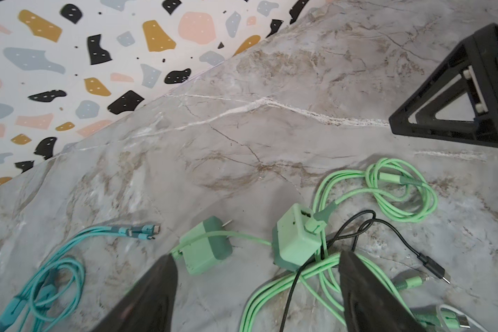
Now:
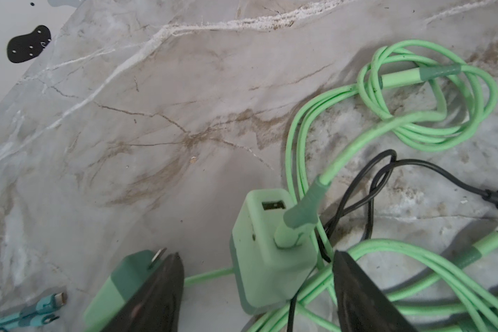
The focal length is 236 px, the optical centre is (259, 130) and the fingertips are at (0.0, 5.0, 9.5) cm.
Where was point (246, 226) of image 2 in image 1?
[290, 218]
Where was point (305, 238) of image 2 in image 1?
[320, 230]
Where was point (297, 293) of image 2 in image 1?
[302, 269]
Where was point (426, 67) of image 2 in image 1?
[406, 177]
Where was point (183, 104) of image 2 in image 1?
[262, 145]
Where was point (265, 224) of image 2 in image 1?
[301, 218]
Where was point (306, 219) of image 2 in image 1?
[323, 219]
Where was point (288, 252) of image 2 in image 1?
[311, 235]
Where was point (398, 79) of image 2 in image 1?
[388, 178]
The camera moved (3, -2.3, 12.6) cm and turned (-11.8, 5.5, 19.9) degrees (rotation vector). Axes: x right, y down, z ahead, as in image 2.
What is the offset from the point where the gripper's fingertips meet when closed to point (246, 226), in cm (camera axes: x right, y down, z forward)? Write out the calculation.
In image 1: (290, 218)
Lens distortion: small
Corrected for the turn = (290, 218) rotated by (11.8, -5.5, -19.9) degrees = (285, 155)
Disparity in y = 155 - 226 = -71 px
Pixels from centre = 155 - 130 = 25 px
Depth = (focal length * move down - pixels from centre * move ahead) / disparity = (236 * (-2.3) - 25 * 12.6) / (-71) = (-542.8 - 315) / (-71) = -857.8 / (-71) = 12.1 cm
Right of the camera: about -0.7 cm
Down from the camera: about 4.6 cm
Offset = (right, down, depth) - fingertips = (-0.7, 4.6, 12.1) - (0.0, 5.0, 9.5) = (-0.7, -0.4, 2.6) cm
Between the fingers? no
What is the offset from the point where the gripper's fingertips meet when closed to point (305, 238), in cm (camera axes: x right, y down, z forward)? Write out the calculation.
In image 1: (320, 230)
Lens distortion: small
Corrected for the turn = (320, 230) rotated by (11.8, -5.5, -19.9) degrees = (314, 155)
Disparity in y = 155 - 238 = -83 px
Pixels from centre = 155 - 130 = 25 px
Depth = (focal length * move down - pixels from centre * move ahead) / disparity = (236 * (-2.3) - 25 * 12.6) / (-83) = (-542.8 - 315) / (-83) = -857.8 / (-83) = 10.3 cm
Right of the camera: about 2.0 cm
Down from the camera: about 4.4 cm
Offset = (right, down, depth) - fingertips = (2.0, 4.4, 10.3) - (0.0, 5.0, 9.5) = (2.0, -0.6, 0.8) cm
Between the fingers? maybe
